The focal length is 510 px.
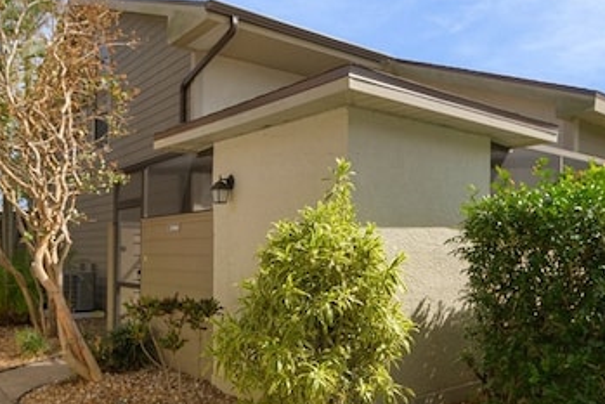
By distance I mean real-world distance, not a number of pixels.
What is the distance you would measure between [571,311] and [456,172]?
2.08 metres

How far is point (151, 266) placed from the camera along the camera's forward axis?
765cm

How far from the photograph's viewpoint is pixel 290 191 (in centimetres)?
533

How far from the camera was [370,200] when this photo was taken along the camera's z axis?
4909 mm

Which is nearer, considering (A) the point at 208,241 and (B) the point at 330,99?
(B) the point at 330,99

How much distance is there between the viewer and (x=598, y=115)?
8540 millimetres

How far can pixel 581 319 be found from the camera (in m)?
3.95

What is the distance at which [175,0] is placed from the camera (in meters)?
8.41

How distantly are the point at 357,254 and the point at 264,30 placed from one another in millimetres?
5280

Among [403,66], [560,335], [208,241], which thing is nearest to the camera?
[560,335]

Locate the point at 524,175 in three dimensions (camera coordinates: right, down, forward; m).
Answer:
(3.37, -0.37, 7.84)

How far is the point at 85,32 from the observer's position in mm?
7149

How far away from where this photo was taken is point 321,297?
3.26 m

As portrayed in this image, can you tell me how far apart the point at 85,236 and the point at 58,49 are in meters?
6.52

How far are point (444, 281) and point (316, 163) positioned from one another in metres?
1.93

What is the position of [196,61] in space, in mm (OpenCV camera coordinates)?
(-1791, -2329, 8820)

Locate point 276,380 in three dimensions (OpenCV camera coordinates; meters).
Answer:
(-0.17, 1.14, 3.11)

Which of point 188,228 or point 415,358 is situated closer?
point 415,358

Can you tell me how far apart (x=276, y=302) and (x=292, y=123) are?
2559mm

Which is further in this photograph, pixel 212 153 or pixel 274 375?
pixel 212 153

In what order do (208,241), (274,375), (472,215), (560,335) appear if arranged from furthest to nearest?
(208,241) → (472,215) → (560,335) → (274,375)

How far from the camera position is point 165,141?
6.63 meters

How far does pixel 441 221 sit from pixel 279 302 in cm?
279
